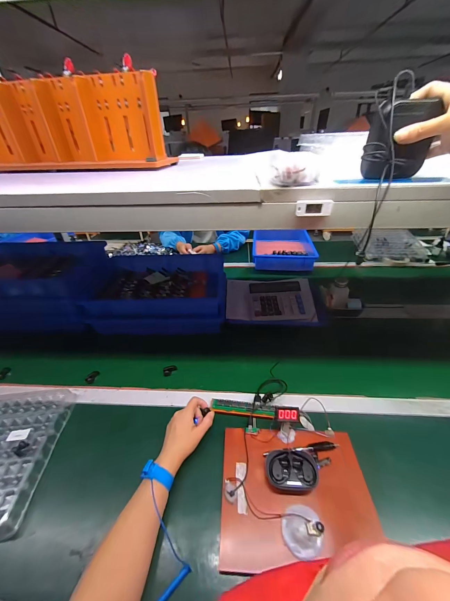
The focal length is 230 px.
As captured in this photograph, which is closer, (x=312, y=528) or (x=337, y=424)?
(x=312, y=528)

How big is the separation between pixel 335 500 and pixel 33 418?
61.5cm

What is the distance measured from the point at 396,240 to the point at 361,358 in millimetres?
682

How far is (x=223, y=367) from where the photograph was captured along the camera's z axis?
102.5 centimetres

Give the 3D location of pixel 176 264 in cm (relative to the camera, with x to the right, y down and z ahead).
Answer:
(-19.3, -14.5, 93.7)

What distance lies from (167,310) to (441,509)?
77.4cm

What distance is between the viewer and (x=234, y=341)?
41.12 inches

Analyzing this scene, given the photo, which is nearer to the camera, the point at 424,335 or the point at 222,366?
the point at 424,335

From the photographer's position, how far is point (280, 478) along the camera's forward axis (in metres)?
0.40

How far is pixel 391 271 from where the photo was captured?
109.2cm

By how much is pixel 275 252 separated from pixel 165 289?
0.62 metres

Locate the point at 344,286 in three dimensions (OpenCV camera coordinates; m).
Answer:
(0.386, -0.045, 0.756)

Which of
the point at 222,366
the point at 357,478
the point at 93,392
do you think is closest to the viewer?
the point at 357,478

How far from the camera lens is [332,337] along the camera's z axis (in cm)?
96.0

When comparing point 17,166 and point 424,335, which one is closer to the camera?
point 17,166

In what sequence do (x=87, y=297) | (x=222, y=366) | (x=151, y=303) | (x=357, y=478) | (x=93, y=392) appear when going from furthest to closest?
1. (x=222, y=366)
2. (x=151, y=303)
3. (x=87, y=297)
4. (x=93, y=392)
5. (x=357, y=478)

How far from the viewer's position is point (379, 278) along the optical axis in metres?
1.10

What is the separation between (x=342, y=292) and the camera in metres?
0.76

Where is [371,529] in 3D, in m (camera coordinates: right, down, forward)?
(0.223, 0.349, 0.357)

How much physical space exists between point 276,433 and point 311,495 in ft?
0.36

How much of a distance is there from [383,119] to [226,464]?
59.5cm

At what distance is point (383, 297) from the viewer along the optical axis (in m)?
1.11

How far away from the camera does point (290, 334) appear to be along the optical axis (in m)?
1.04
